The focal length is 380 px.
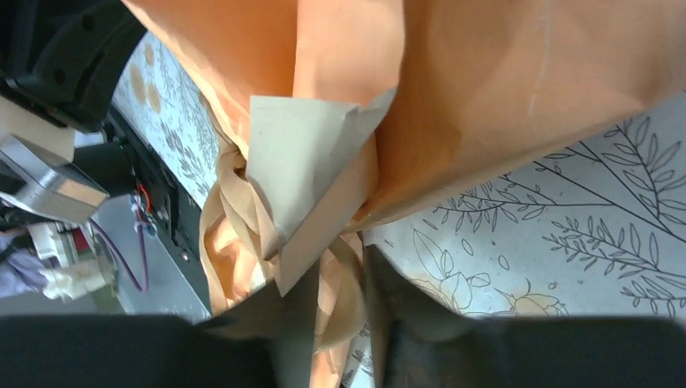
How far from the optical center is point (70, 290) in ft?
2.738

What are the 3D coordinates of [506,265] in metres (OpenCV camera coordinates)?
(0.063, 0.028, 0.146)

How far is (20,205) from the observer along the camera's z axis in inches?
7.25

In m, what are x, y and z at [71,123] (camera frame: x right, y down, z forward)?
(-0.158, -0.041, 0.222)

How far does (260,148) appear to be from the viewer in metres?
0.077

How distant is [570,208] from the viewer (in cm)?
12.4

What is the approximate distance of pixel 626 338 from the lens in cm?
3.2

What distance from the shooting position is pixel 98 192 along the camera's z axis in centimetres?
21.0

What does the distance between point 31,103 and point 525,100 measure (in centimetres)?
24.2

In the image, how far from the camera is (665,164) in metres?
0.104

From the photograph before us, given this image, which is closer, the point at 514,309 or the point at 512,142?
the point at 512,142

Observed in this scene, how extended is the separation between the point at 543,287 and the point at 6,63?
259 millimetres

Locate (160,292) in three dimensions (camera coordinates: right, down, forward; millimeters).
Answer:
(-263, 142, 544)

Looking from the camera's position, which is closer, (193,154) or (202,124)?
(202,124)

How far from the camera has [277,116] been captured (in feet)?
0.239

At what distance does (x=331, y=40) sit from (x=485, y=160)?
0.044 metres

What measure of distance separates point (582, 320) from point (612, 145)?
0.101 m

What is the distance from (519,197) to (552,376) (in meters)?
0.116

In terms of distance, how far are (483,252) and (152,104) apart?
0.339 meters

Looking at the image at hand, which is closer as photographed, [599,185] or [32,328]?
[32,328]

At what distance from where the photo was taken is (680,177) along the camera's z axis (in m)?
0.102

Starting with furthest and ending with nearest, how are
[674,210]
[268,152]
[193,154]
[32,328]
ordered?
[193,154] → [674,210] → [268,152] → [32,328]

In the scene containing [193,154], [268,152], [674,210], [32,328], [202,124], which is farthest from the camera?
[193,154]
